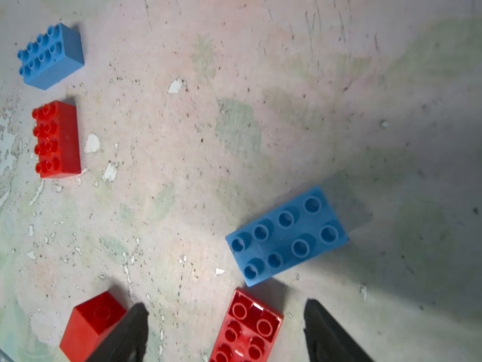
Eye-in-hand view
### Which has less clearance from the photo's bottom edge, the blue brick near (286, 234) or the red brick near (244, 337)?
The red brick

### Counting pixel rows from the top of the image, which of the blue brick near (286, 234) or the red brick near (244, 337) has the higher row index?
The red brick

